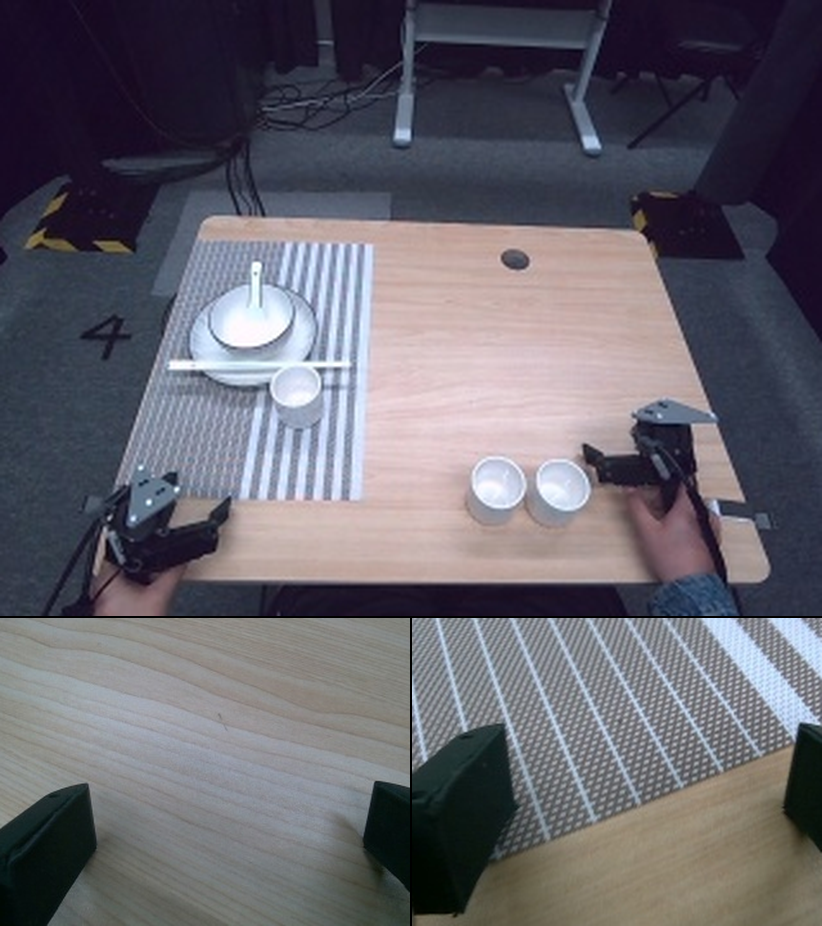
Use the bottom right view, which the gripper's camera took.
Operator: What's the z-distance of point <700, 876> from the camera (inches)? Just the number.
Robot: 3.7
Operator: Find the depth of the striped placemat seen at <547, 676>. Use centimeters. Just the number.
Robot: 12.6
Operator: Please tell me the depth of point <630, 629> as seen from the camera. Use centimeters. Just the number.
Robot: 13.5
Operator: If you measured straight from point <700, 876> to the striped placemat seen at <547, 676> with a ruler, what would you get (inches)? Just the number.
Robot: 3.2
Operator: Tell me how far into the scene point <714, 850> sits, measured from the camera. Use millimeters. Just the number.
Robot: 96
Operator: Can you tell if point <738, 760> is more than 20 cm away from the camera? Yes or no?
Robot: No
